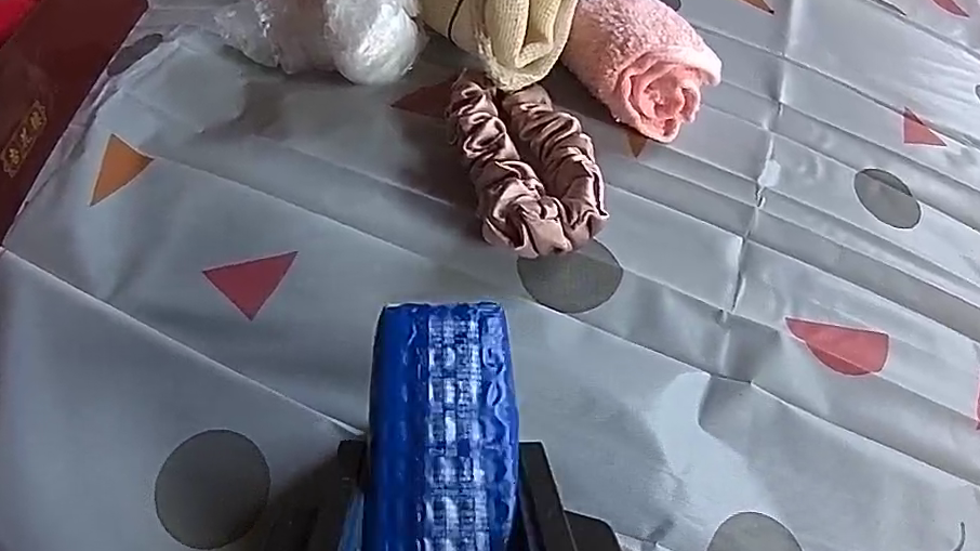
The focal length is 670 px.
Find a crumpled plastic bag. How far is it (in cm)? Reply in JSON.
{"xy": [333, 17], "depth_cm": 20.9}
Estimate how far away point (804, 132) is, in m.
0.228
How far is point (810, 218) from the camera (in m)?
0.202
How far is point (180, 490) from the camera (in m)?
0.153
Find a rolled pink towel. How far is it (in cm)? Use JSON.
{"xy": [637, 49], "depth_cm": 19.9}
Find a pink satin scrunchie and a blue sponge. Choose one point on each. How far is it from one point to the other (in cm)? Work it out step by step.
Pink satin scrunchie: pixel (526, 170), depth ≈ 19.6 cm
Blue sponge: pixel (441, 484), depth ≈ 10.2 cm
Offset in the image plane ≈ 7.1 cm
Depth offset = 19.6 - 10.2 = 9.4 cm
Total distance = √(offset in the image plane² + depth offset²) = √(7.1² + 9.4²) = 11.8 cm
